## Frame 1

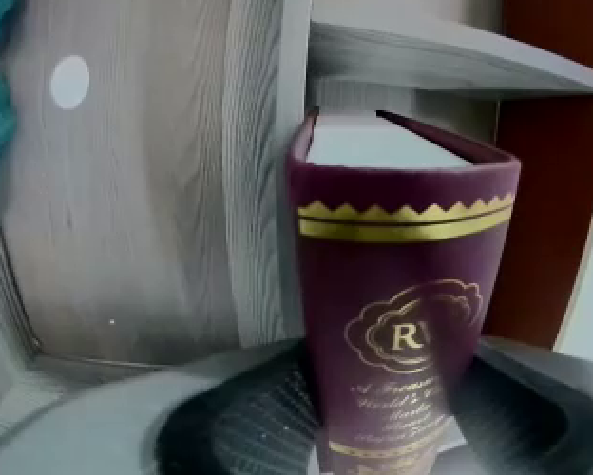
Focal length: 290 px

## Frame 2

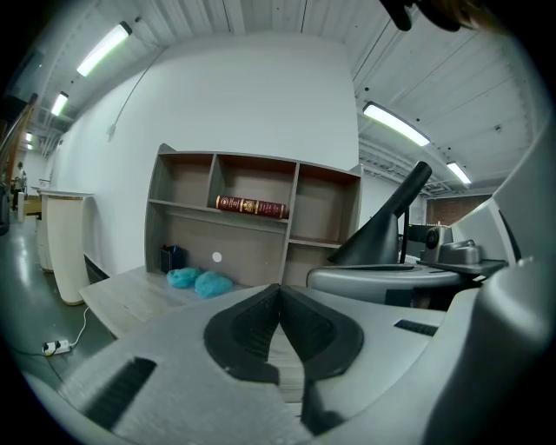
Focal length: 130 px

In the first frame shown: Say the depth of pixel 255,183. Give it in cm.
~23.2 cm

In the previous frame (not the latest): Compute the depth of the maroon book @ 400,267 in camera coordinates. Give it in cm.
~5.9 cm

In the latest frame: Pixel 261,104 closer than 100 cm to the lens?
yes

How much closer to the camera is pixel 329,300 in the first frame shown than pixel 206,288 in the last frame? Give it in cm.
36.0 cm

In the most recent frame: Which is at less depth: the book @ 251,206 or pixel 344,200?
the book @ 251,206

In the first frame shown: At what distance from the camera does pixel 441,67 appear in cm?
~13.9 cm

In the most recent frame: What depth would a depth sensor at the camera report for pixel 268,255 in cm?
~56.8 cm

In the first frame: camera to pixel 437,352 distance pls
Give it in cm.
~7.4 cm

